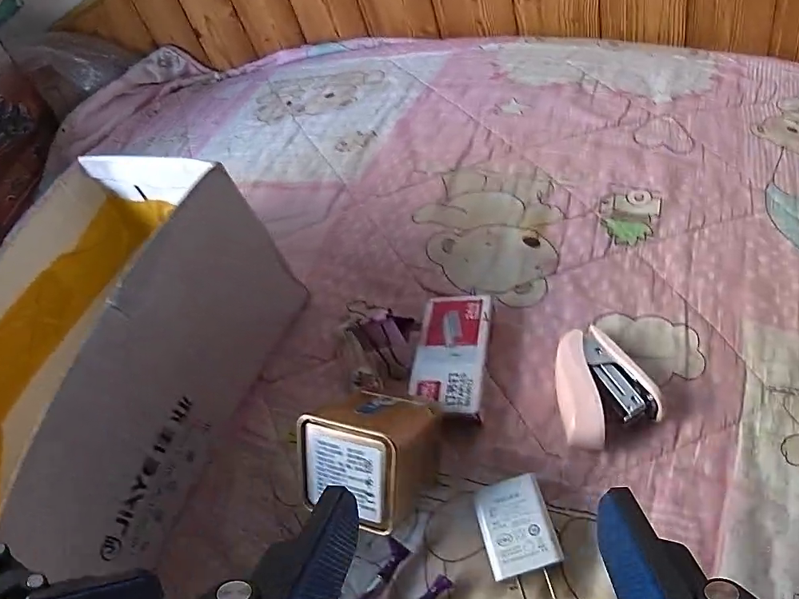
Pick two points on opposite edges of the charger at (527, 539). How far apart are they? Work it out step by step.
True span ≈ 2.9 cm
Edges: (486, 553), (555, 531)
Span in pixels = √((555 - 486)² + (553 - 531)²) = 72 px
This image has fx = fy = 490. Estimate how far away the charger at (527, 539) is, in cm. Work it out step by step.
Depth = focal length × true span / span in pixels = 490 × 2.9 / 72 = 19.7 cm
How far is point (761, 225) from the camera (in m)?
0.24
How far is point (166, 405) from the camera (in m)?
0.21
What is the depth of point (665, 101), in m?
0.30
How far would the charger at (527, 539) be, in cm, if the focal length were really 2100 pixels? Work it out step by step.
Depth = focal length × true span / span in pixels = 2100 × 2.9 / 72 = 84.6 cm
